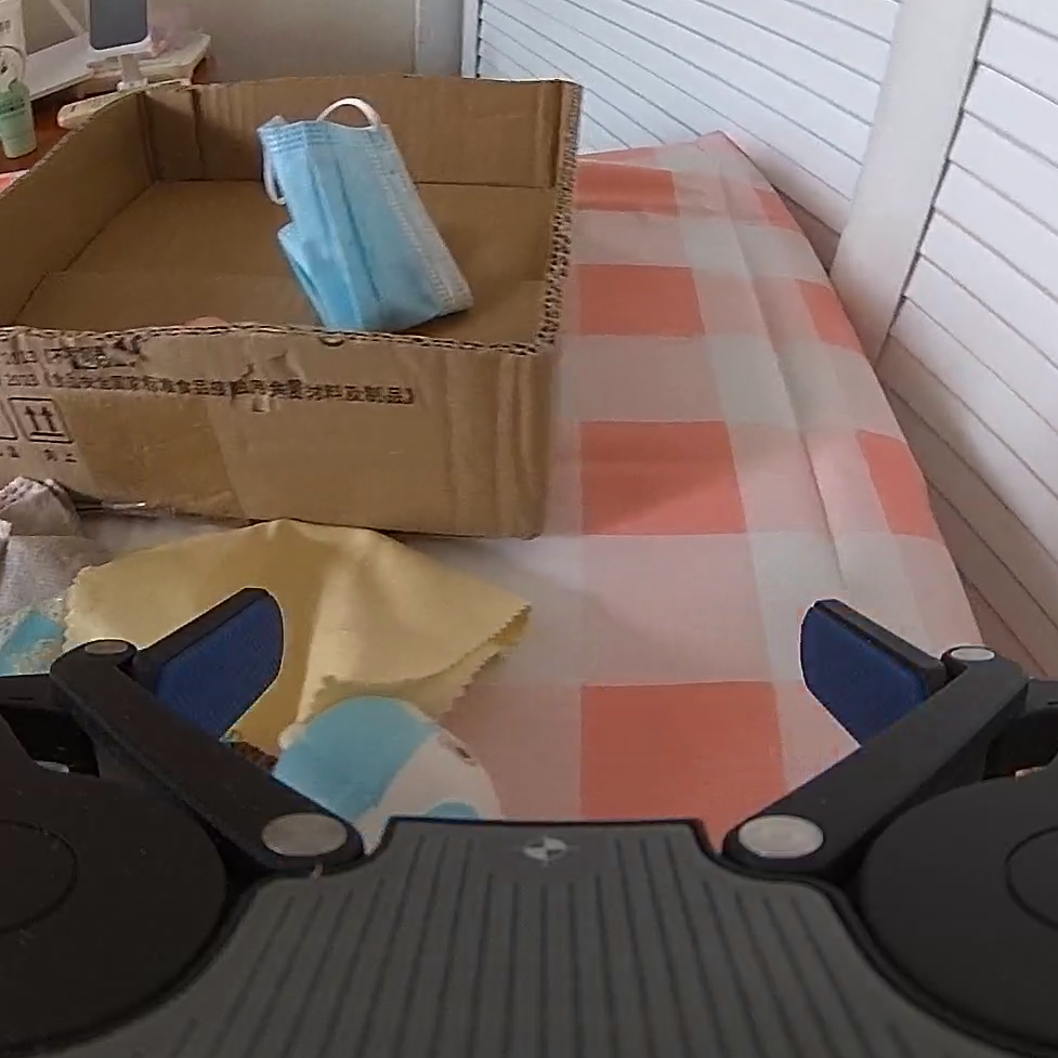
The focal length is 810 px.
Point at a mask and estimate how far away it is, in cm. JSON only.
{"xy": [356, 236], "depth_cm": 28.7}
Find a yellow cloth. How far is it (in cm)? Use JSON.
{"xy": [335, 604], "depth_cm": 22.1}
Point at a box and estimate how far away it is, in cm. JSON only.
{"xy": [226, 420], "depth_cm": 21.8}
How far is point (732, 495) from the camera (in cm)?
27.1
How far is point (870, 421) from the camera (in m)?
0.31
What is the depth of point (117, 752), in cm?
6.5
